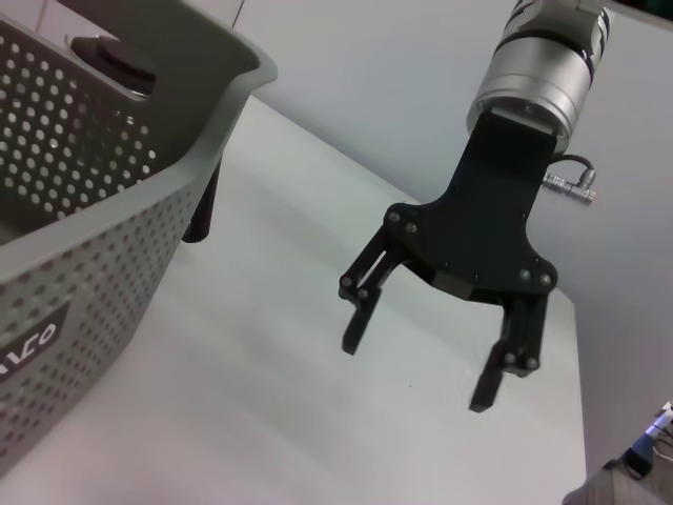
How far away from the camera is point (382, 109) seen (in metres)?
0.868

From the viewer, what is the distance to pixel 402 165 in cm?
89.1

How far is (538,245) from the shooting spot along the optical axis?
87.9 cm

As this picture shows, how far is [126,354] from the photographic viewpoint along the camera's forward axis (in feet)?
1.261

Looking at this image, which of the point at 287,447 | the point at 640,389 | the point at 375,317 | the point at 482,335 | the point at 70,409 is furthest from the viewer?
the point at 640,389

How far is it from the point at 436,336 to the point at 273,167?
27.4 centimetres

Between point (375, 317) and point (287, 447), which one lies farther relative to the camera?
point (375, 317)

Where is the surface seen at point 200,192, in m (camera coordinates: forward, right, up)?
(0.322, -0.065, 0.033)

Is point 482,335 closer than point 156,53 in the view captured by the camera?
No

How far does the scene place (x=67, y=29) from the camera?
1.893 feet

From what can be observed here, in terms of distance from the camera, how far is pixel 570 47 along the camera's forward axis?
0.354 m

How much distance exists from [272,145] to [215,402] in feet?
1.480

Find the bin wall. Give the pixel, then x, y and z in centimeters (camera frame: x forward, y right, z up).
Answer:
[94,209], at (20.8, -7.6, 1.5)

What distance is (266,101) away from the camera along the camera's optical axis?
35.72 inches

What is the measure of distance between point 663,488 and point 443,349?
6.327 ft

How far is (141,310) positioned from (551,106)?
24.6 cm

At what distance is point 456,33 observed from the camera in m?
0.807

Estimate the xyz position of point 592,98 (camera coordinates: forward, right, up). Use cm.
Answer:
(79.5, 32.2, 19.6)
